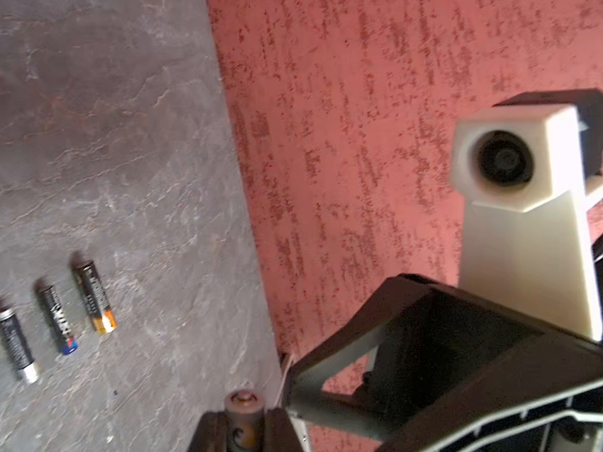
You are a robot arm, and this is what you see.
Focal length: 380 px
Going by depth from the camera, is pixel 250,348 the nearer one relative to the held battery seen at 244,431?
no
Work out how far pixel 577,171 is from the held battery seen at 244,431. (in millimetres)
133
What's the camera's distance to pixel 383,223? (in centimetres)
64.9
